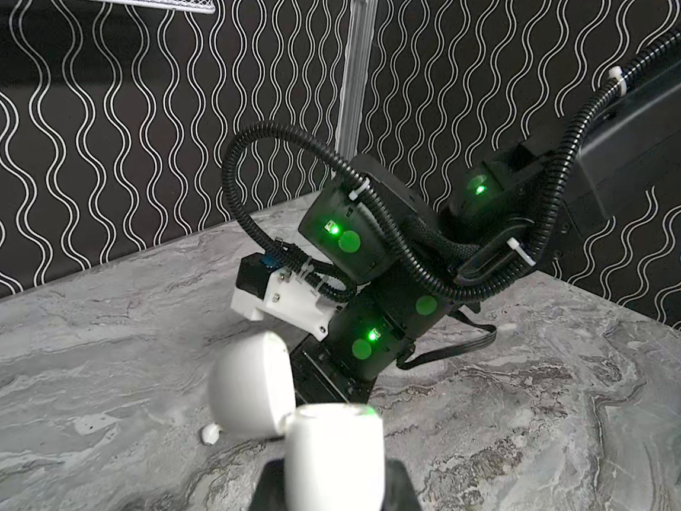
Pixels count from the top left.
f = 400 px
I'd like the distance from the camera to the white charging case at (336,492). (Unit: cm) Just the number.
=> 7.2
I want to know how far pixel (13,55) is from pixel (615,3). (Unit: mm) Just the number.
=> 777
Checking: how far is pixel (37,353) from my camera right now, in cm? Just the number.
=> 40.7
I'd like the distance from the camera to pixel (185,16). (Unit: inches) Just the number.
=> 22.2
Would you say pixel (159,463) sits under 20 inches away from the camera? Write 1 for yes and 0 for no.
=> 1
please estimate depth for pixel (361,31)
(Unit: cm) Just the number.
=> 83.4
